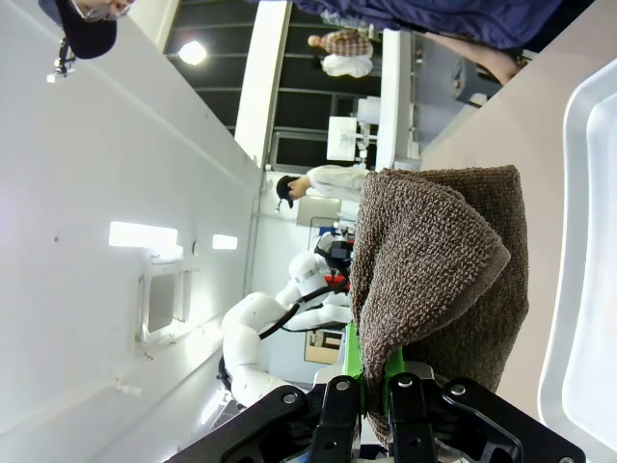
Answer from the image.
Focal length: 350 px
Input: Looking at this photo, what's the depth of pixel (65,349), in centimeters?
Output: 170.3
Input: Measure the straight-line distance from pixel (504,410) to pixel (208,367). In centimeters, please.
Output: 472.0
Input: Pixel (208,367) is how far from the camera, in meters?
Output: 4.331
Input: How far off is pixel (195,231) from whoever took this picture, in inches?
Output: 144.6
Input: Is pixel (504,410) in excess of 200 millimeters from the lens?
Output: no
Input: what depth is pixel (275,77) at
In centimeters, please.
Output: 617.4
